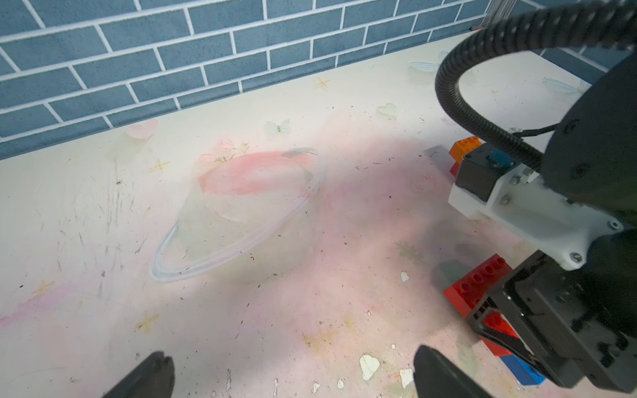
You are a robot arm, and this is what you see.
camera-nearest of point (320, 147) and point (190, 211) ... point (190, 211)
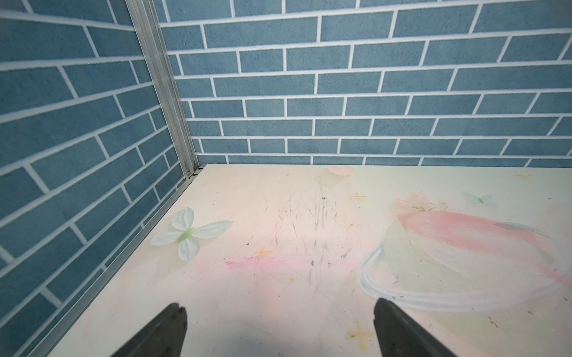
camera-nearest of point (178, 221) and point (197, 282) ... point (197, 282)
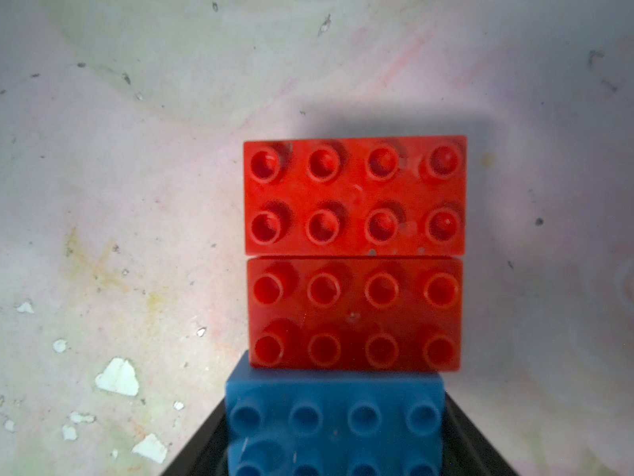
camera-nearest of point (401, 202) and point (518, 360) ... point (401, 202)
